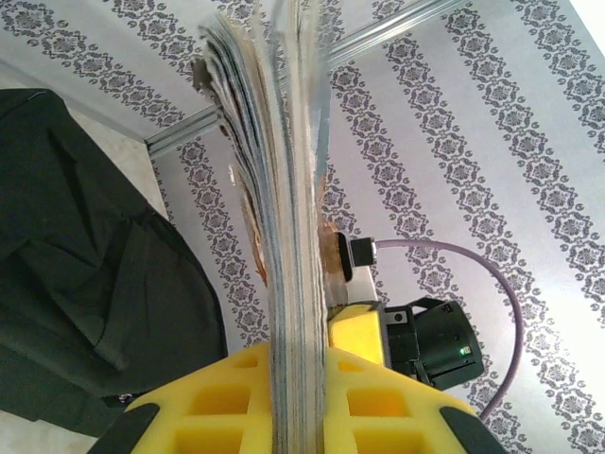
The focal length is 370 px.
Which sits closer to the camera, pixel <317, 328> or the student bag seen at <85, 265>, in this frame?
Pixel <317, 328>.

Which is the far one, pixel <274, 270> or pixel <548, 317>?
Pixel <548, 317>.

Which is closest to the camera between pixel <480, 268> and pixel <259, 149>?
Pixel <259, 149>.

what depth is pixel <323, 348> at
6.9 cm.

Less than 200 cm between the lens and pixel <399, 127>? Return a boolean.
True

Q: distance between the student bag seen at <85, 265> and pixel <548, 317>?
77.4 cm.

